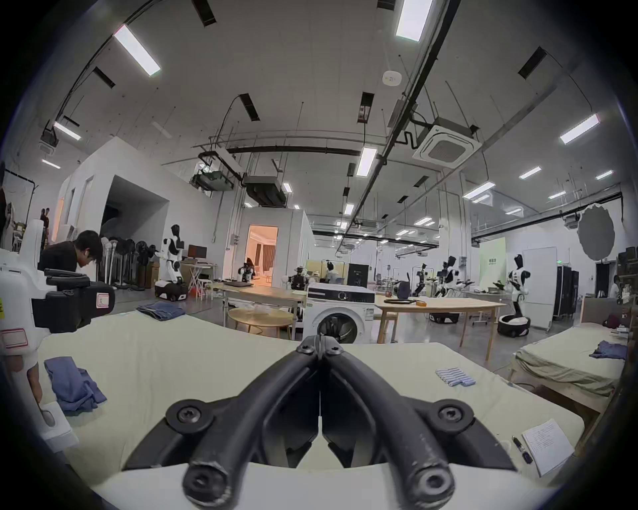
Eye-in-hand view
Seen from the camera, pixel (237, 134) lies at a depth of 5.29 m.
From pixel (480, 247) to pixel (226, 210) it is 8.25 m.
The distance from the camera to pixel (278, 210) comes out to 6.79 m.
Measured from the camera, pixel (453, 190) is 5.83 m away.
The actual distance between pixel (278, 210) and pixel (367, 235) is close to 4.54 m.
Of pixel (367, 235) and pixel (480, 247), nearest the camera position is pixel (480, 247).
Relative to the camera, pixel (226, 210) sits at a depth of 6.01 m.
Pixel (172, 380) is at a depth of 0.41 m.
